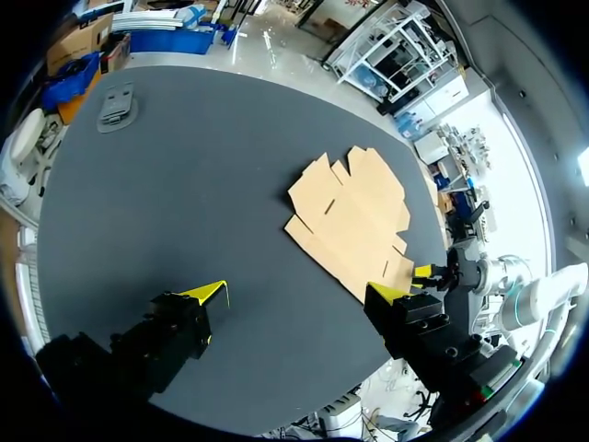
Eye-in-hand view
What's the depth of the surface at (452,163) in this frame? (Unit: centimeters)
Close to 306.7 cm.
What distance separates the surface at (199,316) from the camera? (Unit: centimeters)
Somewhere near 7.1 cm.
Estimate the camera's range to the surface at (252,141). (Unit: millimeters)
309 mm from the camera.
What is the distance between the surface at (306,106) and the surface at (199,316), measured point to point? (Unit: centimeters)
Estimated: 48.3 cm.
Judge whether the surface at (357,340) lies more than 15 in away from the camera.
no
